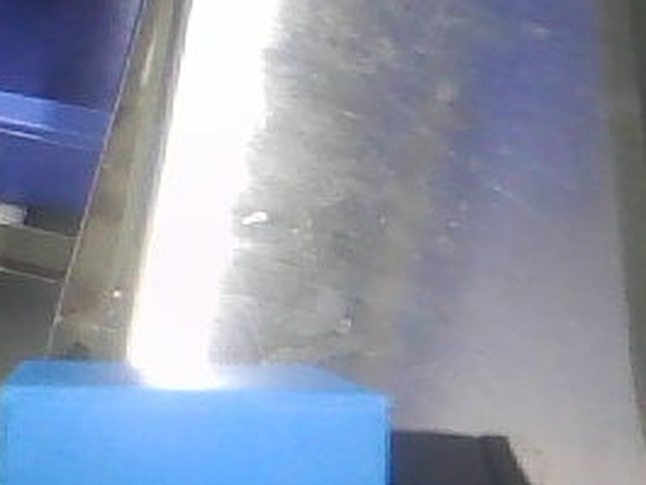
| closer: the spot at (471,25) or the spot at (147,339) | spot at (147,339) |
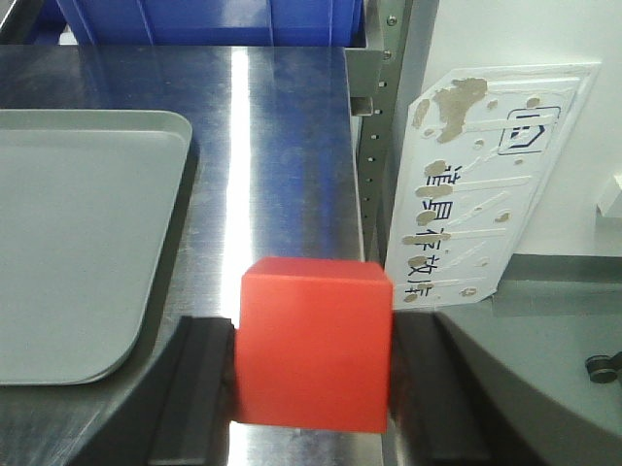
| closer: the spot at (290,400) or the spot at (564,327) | spot at (290,400) |
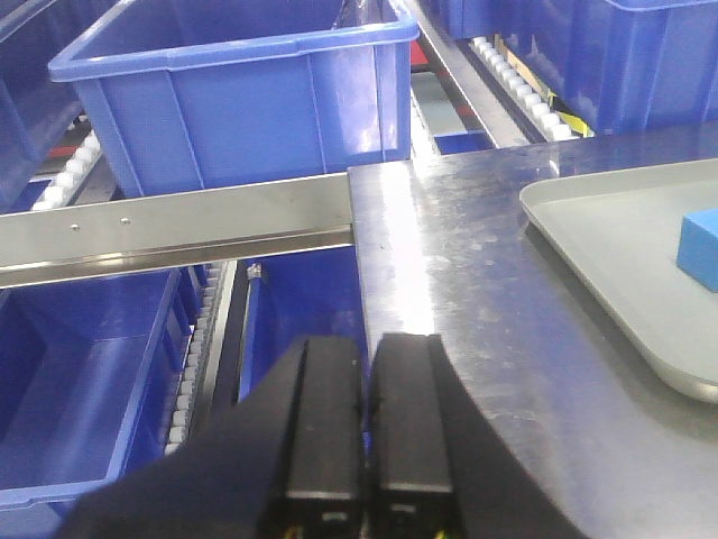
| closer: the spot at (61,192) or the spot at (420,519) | spot at (420,519) |
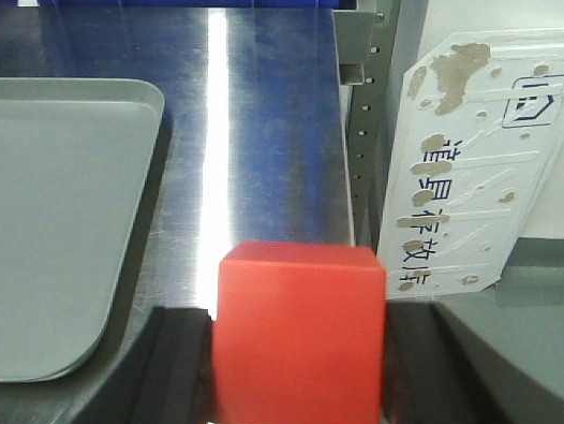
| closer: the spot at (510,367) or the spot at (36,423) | spot at (510,367) |
